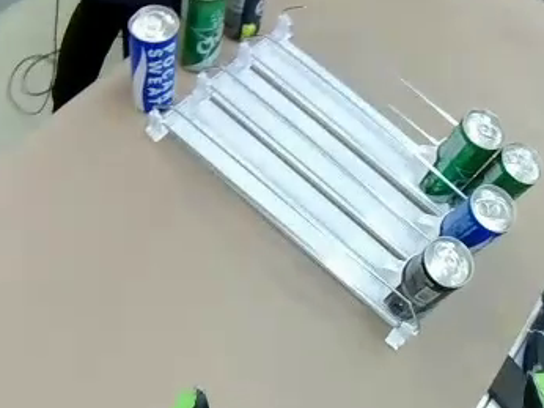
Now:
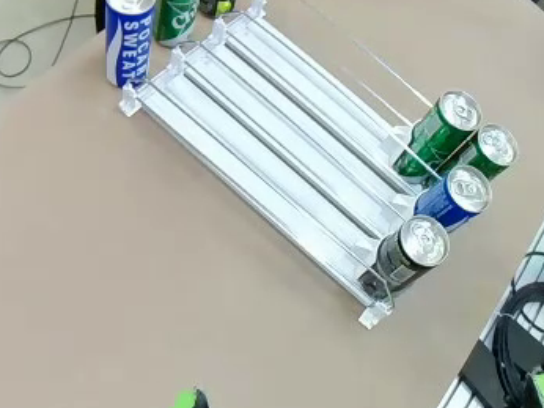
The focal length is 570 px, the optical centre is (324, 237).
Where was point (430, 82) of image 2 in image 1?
[456, 100]
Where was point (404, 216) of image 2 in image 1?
[430, 237]
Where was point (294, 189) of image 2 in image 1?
[320, 211]
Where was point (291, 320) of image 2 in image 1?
[318, 341]
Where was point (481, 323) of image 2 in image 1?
[510, 340]
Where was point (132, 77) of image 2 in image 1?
[159, 104]
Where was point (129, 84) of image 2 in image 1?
[156, 110]
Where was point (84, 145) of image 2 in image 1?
[112, 171]
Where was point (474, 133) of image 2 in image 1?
[498, 151]
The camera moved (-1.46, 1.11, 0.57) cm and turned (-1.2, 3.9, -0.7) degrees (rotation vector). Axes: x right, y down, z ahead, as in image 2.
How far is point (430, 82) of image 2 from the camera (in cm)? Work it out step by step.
In image 1: (456, 100)
Lens distortion: too large to triangulate
Depth by eye ≈ 78.0 cm
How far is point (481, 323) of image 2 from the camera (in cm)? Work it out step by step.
In image 1: (510, 340)
Lens distortion: too large to triangulate
Depth by eye ≈ 67.0 cm
